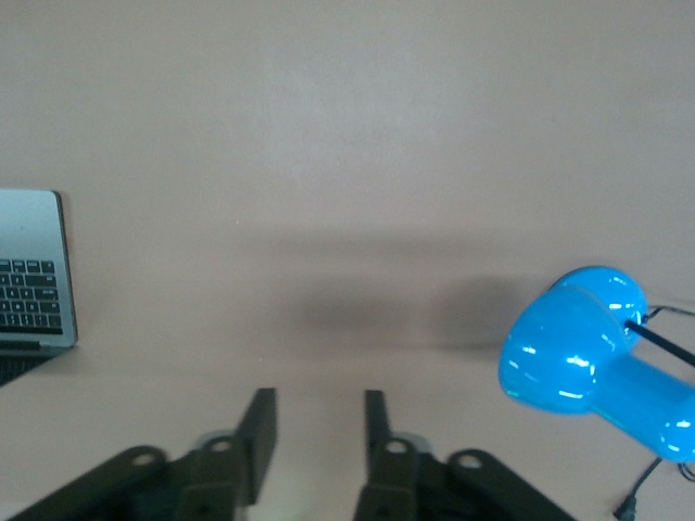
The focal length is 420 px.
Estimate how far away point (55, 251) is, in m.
0.539
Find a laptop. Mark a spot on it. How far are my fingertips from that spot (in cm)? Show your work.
Where the fingertips would meet: at (322, 415), depth ~ 16.4 cm
Laptop: at (37, 308), depth ~ 55.8 cm
Ahead = object depth - fingertip depth = 55.8 - 16.4 = 39.4 cm
Right of the fingertips ~ -40.9 cm
Down from the fingertips ~ 0.3 cm
Total distance = sqrt(ahead**2 + right**2 + down**2) = sqrt(39.4**2 + (-40.9)**2 + 0.3**2) = 56.8 cm
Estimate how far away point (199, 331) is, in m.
0.571
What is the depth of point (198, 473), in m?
0.105
